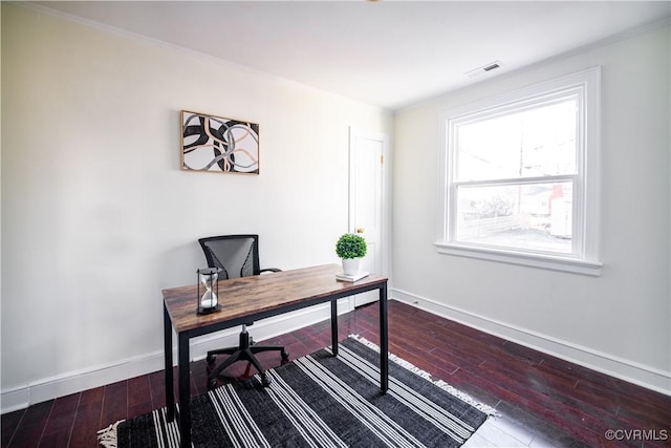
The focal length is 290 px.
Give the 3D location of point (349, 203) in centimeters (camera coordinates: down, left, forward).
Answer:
(-25, -17, 345)

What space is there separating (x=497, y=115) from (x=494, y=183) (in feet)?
2.22

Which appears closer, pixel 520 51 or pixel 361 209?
pixel 520 51

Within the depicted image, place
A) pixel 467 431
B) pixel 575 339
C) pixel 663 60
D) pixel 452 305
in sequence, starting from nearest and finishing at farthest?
pixel 467 431 < pixel 663 60 < pixel 575 339 < pixel 452 305

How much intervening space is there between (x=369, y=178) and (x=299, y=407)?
8.62 ft

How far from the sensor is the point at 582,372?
2229mm

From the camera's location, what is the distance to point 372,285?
1902 mm

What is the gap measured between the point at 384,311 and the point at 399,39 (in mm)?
1997

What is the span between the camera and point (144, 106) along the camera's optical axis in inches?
85.5

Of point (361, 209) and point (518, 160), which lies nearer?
point (518, 160)

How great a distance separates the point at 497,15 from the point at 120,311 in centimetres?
334

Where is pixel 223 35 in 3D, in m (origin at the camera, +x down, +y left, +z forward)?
(-1.40, 0.83, 2.13)

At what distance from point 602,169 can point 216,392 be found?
130 inches

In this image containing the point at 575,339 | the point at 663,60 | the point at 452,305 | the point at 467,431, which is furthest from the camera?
the point at 452,305

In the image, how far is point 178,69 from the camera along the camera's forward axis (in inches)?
91.0

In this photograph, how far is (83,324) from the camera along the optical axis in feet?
6.58

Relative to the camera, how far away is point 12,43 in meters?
1.78

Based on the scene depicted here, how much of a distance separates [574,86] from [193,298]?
10.6 ft

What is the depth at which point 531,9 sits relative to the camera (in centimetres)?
186

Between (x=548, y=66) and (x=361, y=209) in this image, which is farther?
(x=361, y=209)

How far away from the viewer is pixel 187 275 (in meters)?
2.38

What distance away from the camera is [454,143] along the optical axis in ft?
10.8

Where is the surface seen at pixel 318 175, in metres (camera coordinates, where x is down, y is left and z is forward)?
(-0.53, 0.19, 3.16)
